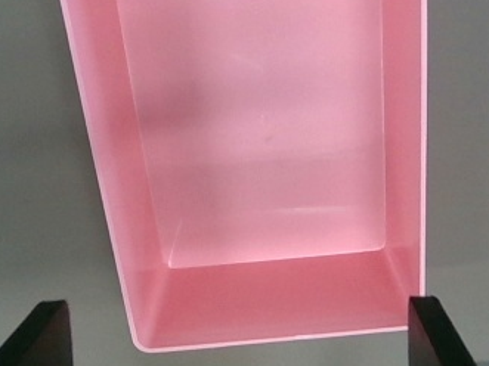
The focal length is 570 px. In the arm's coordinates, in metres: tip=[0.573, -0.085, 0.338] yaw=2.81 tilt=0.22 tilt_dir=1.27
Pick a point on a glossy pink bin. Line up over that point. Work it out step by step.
Glossy pink bin: pixel (250, 71)
Going straight down, the gripper lands at: (258, 40)
Gap right in the image ~ -0.007 m
Gap up in the image ~ -0.028 m
Image right, in the arm's axes = (cos(yaw), sin(yaw)) = (cos(2.81), sin(2.81)) = (-0.946, 0.326)
Image up, in the arm's axes = (-sin(yaw), cos(yaw)) = (-0.326, -0.946)
Move = gap right * image right + gap up * image up = -0.007 * (-0.946, 0.326) + (-0.028) * (-0.326, -0.946) = (0.016, 0.024) m
New position = tip + move = (0.573, -0.085) + (0.016, 0.024) = (0.589, -0.061) m
Length of the move = sqrt(0.016**2 + 0.024**2) = 0.029 m
Lined up to begin with (within 0.02 m)? 0.029 >= 0.02, so no
